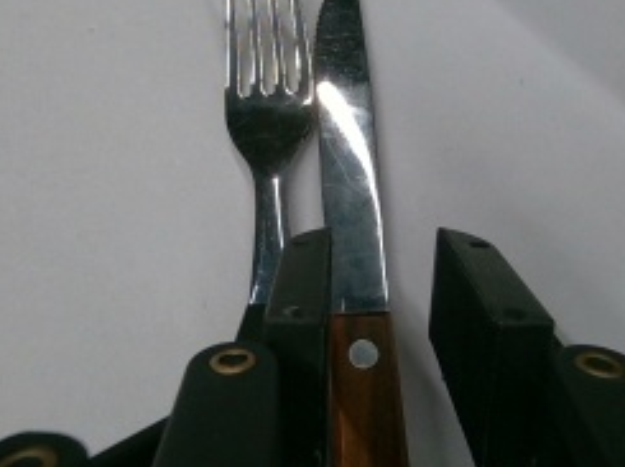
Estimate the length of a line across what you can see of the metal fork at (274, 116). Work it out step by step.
True size: about 2.2 cm
Endpoints: (228, 118), (312, 116)
Size in the image = sqrt((312 - 228)^2 + (118 - 116)^2) = 84 px
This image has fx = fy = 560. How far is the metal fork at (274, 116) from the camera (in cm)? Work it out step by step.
Depth = focal length * true size / size in the image = 560 * 2.2 / 84 = 14.7 cm
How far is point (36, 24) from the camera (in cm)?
16.6
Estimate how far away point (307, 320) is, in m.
0.07
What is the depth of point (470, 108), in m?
0.14
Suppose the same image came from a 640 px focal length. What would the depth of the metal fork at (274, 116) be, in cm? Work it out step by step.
Depth = focal length * true size / size in the image = 640 * 2.2 / 84 = 16.8 cm
